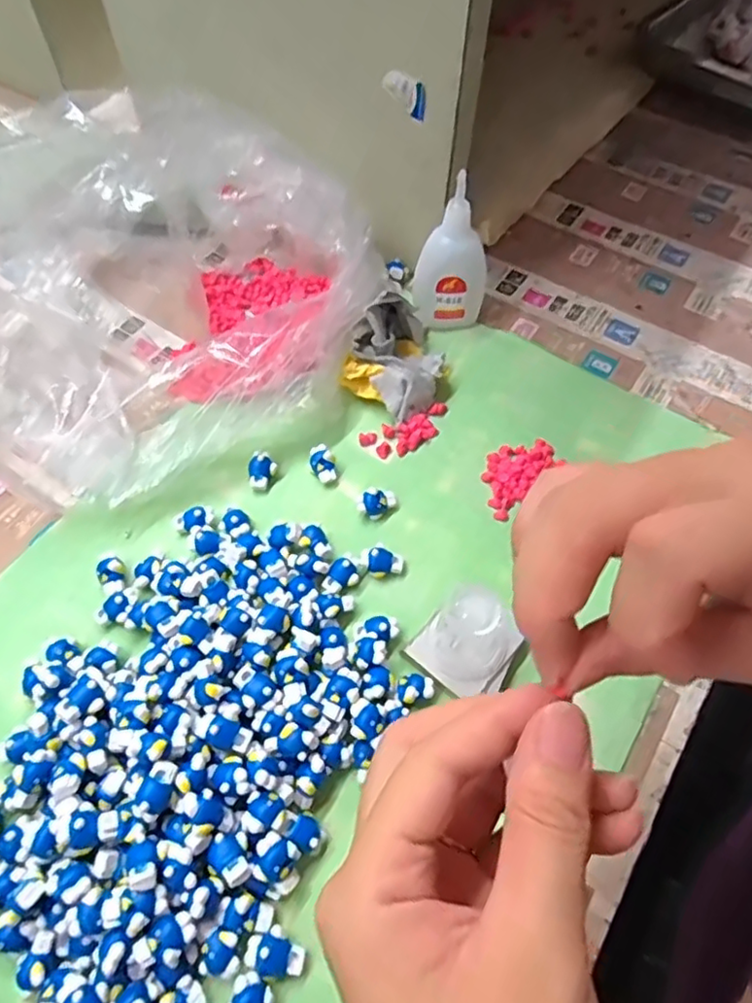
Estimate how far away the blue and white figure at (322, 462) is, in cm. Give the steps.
Edge pixels: (317, 445), (329, 486)
Real size ≈ 2.4 cm
Size in pixels = √((329 − 317)² + (486 − 445)²) = 43 px
Focal length ≈ 630 px
Distance from the camera = focal length × real size / size in pixels = 630 × 2.4 / 43 = 35.2 cm
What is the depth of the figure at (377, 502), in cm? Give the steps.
Edge pixels: (356, 503), (397, 503)
Real size ≈ 2.2 cm
Size in pixels = 397 − 356 = 41 px
Distance from the camera = focal length × real size / size in pixels = 630 × 2.2 / 41 = 33.8 cm
